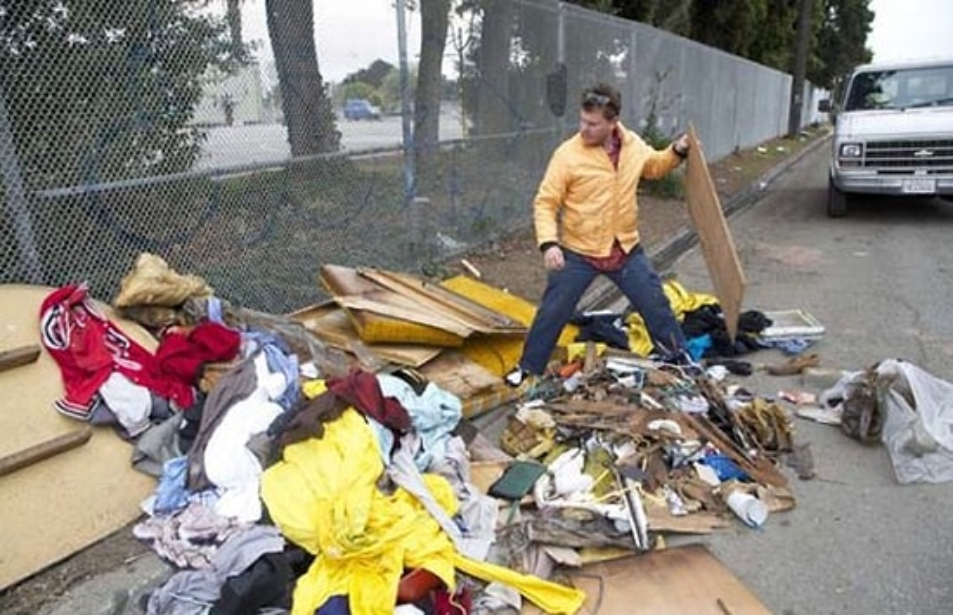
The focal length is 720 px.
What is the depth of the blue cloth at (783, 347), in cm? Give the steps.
Edges: (760, 342), (814, 343)
Actual span ≈ 39.4 cm
Apparent span = √((814 − 760)² + (343 − 342)²) = 54 px
Depth = focal length × actual span / apparent span = 720 × 39.4 / 54 = 525.3 cm
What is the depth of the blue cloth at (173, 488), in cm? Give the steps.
Edges: (171, 459), (171, 512)
Actual span ≈ 23.7 cm
Apparent span = 512 − 459 = 53 px
Depth = focal length × actual span / apparent span = 720 × 23.7 / 53 = 322.0 cm
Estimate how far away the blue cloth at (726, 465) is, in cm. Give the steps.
Edges: (709, 453), (742, 481)
Actual span ≈ 21.2 cm
Apparent span = √((742 − 709)² + (481 − 453)²) = 43 px
Depth = focal length × actual span / apparent span = 720 × 21.2 / 43 = 355.0 cm
